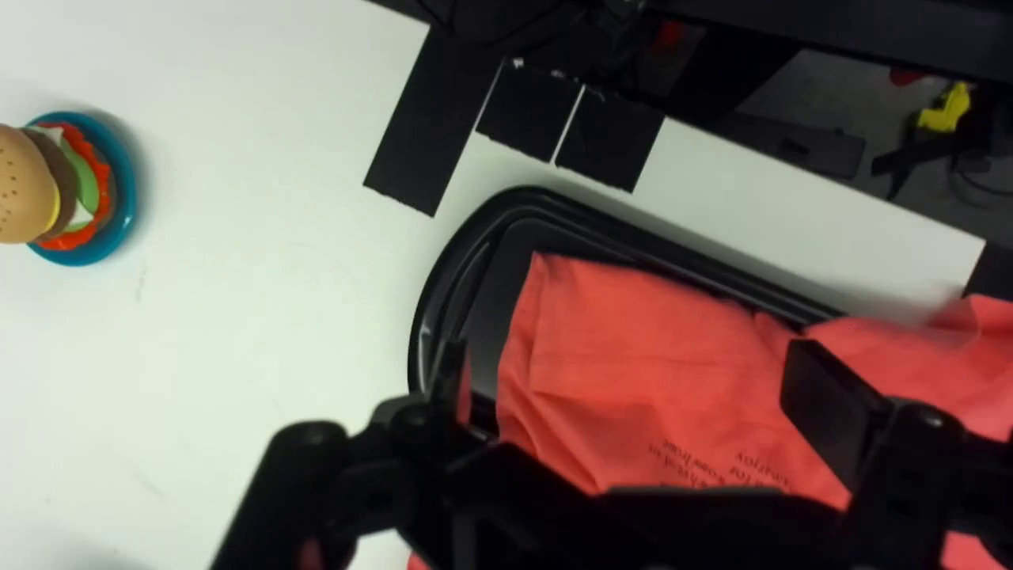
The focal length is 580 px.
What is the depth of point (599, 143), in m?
0.339
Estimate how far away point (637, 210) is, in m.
0.339
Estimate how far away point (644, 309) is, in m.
0.325
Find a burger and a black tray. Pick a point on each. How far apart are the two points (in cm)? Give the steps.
Burger: pixel (58, 184), depth: about 33.8 cm
Black tray: pixel (529, 222), depth: about 33.7 cm
Gap across the image: about 27.4 cm
Depth gap = 33.8 - 33.7 = 0.1 cm
Straight-line distance = sqrt(gap across the image^2 + depth gap^2) = sqrt(27.4^2 + 0.1^2) = 27.4 cm
